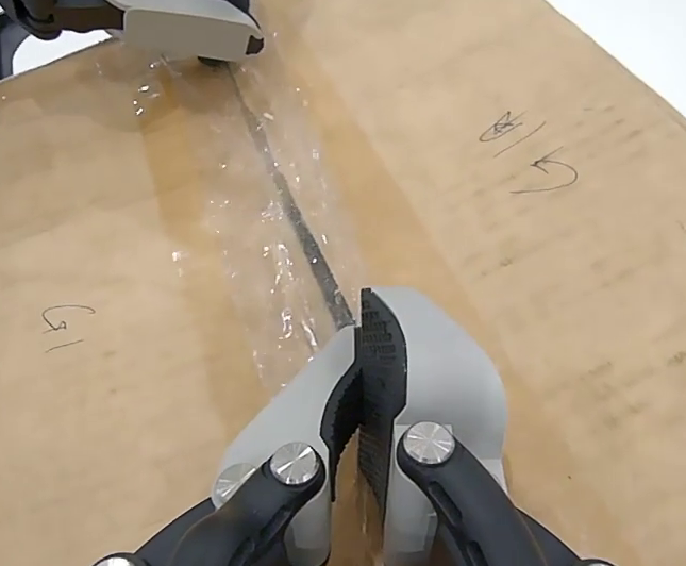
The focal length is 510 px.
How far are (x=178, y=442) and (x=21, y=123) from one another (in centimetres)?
16.9

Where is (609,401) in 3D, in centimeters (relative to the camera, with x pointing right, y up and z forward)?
(6.1, -2.8, 11.3)

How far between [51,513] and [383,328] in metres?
0.098

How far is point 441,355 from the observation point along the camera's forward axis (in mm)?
95

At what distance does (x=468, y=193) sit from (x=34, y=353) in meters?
0.138

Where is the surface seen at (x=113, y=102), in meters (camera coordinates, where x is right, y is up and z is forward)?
(-0.096, 0.072, 0.219)

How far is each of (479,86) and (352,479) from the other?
135mm

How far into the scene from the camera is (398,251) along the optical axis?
15.0cm

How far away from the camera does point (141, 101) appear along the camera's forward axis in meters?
0.215

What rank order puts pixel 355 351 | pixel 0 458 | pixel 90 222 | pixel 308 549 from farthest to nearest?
pixel 90 222 > pixel 0 458 > pixel 355 351 > pixel 308 549

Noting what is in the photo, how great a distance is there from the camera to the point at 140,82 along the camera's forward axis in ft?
0.733

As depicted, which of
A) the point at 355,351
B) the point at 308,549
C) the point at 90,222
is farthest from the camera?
the point at 90,222

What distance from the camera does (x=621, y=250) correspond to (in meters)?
0.132

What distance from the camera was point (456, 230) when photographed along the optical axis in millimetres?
149

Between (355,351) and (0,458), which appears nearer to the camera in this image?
(355,351)

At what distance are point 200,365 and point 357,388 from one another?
0.056 m

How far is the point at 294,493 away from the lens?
7.9 cm

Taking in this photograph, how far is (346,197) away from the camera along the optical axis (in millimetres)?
165

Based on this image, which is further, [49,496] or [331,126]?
[331,126]

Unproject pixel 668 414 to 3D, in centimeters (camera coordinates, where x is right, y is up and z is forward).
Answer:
(7.3, -3.0, 10.8)

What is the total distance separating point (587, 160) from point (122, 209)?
6.04 inches

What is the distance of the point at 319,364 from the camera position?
10.9 centimetres

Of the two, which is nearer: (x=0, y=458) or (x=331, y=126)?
(x=0, y=458)
